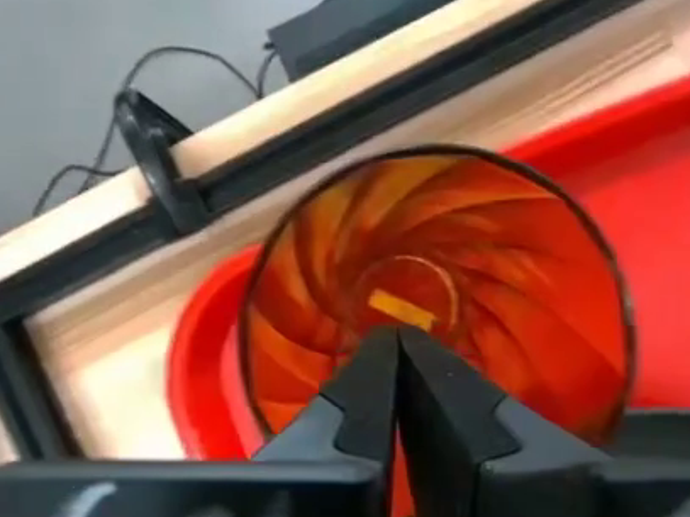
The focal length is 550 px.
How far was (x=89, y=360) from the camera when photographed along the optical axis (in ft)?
0.951

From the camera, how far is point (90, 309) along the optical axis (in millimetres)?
290

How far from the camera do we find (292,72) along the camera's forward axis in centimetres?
66.1

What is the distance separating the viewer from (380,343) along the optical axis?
0.309 feet

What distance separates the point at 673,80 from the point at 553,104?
5.5 cm

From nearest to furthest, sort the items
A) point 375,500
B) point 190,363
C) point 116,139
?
point 375,500 → point 190,363 → point 116,139

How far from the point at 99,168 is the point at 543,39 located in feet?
3.722

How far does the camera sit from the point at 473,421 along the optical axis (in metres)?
0.067

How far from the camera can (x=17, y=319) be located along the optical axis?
283 mm

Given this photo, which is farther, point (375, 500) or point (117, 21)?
point (117, 21)

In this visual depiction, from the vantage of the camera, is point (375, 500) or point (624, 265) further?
point (624, 265)

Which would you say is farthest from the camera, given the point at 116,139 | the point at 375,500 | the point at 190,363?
the point at 116,139

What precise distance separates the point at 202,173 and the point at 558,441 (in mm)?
239

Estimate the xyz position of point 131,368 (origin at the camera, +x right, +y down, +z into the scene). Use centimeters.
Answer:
(-11.2, 5.8, 28.8)

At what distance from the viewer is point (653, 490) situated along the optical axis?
35 mm

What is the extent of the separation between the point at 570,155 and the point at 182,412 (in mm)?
224

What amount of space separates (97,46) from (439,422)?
4.526ft

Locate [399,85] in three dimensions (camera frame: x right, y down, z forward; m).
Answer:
(0.027, -0.086, 0.273)

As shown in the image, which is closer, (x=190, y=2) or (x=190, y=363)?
(x=190, y=363)

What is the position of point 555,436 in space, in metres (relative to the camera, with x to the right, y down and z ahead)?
(0.024, 0.020, 0.063)

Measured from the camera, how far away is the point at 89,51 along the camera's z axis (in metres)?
1.227

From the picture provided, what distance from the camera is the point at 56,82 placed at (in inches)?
48.28

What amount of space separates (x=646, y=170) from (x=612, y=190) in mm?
20
